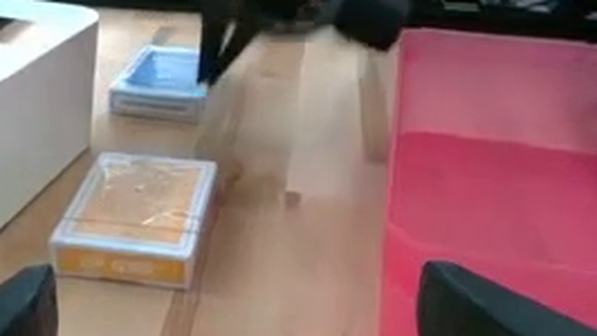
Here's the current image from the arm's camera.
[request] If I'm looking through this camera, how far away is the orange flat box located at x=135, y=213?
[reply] 346 mm.
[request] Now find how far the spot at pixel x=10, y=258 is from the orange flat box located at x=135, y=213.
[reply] 65 mm.
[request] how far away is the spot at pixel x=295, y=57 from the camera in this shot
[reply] 609 mm.
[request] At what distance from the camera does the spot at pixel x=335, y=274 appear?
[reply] 354 mm.
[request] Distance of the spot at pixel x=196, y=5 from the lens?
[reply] 695 mm.
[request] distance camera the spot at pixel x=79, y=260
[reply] 324 mm.
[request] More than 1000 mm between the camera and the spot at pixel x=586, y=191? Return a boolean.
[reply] False
